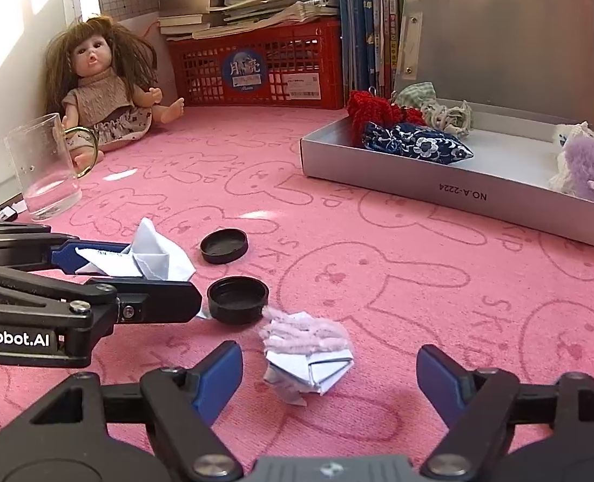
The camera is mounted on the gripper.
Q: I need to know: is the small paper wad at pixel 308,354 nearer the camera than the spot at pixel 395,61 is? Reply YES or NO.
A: YES
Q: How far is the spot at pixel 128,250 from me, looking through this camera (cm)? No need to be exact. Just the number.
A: 19
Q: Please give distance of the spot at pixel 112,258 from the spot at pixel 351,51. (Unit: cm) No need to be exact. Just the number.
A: 49
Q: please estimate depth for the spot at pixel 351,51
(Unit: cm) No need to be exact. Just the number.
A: 54
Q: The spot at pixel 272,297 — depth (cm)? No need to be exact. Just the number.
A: 23
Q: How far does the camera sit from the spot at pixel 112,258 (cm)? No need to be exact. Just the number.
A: 18
